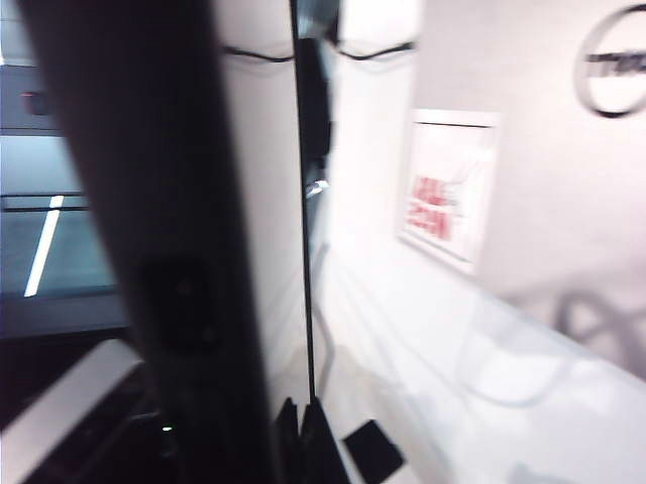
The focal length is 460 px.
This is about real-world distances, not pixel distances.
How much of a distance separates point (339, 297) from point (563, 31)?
0.372 m

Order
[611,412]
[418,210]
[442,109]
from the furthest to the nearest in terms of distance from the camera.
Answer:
[418,210], [442,109], [611,412]

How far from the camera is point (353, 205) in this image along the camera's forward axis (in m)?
0.474

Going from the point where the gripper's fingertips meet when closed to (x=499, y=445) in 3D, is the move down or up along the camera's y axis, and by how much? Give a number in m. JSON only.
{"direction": "down", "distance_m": 0.085}

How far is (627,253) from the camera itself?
0.173 metres

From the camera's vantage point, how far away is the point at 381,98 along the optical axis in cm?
40.5

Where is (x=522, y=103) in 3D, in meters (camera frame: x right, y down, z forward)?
(0.092, -0.066, 0.220)

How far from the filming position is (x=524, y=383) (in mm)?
252

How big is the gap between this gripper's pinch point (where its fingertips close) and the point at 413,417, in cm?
30.7

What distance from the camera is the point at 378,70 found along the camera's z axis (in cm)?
40.9

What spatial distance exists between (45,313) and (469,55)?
3443 millimetres

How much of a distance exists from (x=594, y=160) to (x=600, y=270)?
4.4cm

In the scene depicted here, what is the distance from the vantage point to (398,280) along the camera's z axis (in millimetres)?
388

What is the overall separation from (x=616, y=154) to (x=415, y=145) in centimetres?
15.3

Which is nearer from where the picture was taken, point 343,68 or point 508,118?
point 508,118

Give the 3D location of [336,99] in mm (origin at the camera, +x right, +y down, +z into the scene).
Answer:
(9, -157, 509)

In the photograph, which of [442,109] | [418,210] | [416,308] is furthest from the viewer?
[416,308]

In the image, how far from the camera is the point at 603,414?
20.6 cm

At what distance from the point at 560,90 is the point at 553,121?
0.013 meters

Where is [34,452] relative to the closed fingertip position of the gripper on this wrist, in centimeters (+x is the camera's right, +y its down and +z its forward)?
(-9.3, 3.6, 6.3)

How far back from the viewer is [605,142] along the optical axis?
179 millimetres

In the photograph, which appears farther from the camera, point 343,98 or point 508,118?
point 343,98

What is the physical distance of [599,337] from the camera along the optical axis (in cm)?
18.6

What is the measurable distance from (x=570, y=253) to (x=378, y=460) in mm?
316

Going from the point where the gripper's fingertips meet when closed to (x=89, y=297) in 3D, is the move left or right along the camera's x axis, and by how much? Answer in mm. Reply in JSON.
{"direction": "left", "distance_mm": 1672}

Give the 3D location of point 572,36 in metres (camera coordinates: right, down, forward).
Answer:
(0.101, -0.085, 0.192)

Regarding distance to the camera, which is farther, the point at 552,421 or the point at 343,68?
the point at 343,68
